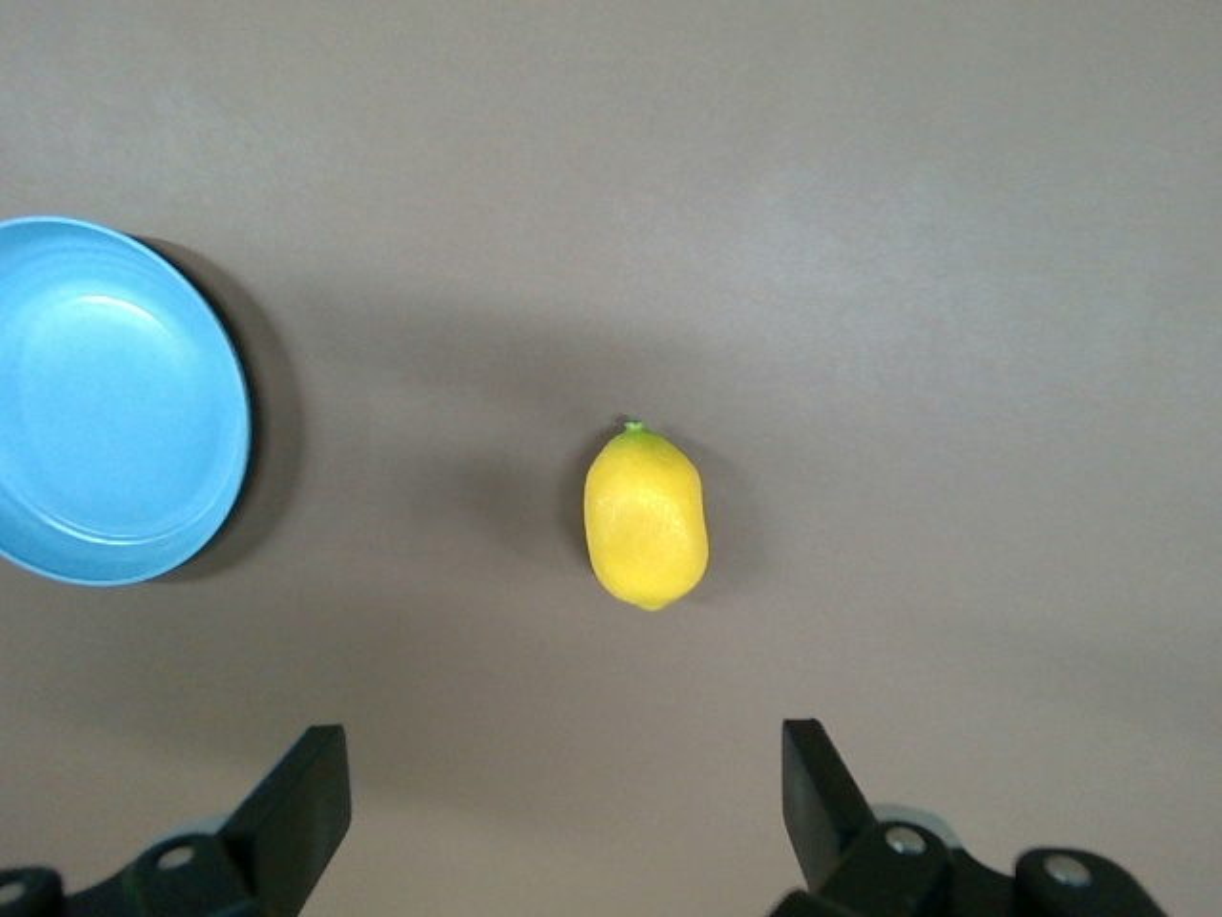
The location of the blue plate at pixel [105, 398]: how do I move the lemon at pixel [648, 518] there, using the camera's left/right, up/down and forward/back? (in mm) 296 millimetres to the left, 60 millimetres up, 75 millimetres forward.
Does the lemon have a width above 33 millimetres? Yep.
